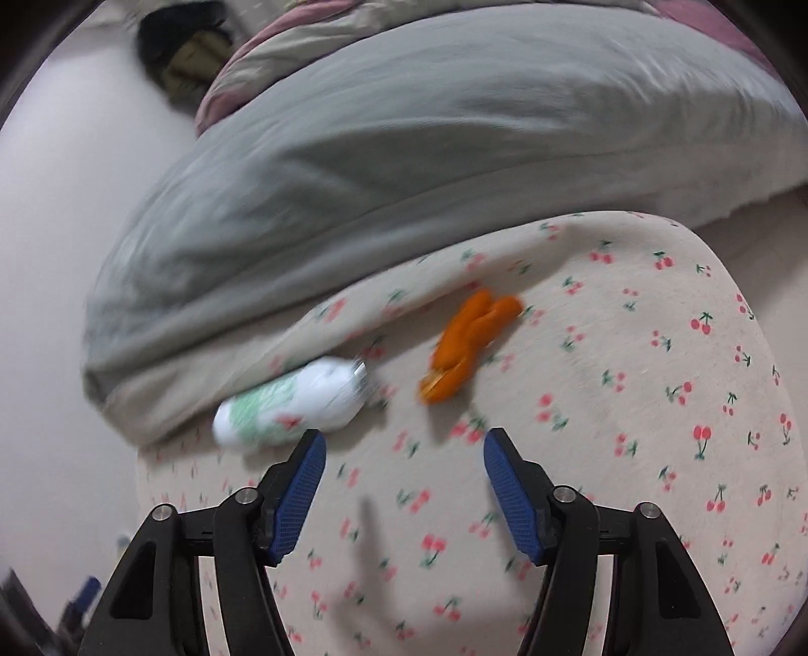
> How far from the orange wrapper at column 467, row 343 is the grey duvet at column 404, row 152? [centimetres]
10.1 centimetres
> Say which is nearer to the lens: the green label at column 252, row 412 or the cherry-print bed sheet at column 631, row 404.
the cherry-print bed sheet
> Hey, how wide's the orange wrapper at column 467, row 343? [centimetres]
2.1 centimetres
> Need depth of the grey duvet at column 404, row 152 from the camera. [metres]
0.131 metres
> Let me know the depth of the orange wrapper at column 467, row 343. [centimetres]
14.4 centimetres
